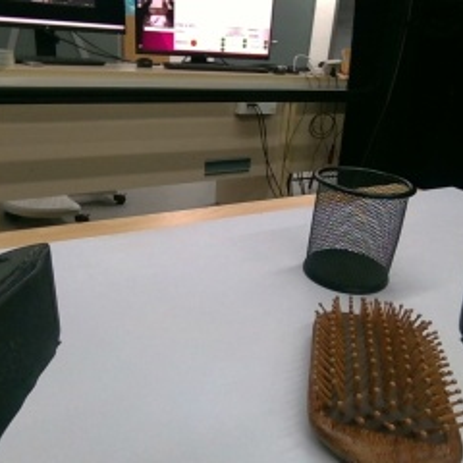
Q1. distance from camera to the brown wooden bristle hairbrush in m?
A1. 0.24

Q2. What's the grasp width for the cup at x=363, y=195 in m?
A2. 0.08

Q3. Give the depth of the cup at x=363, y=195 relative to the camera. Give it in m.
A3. 0.35

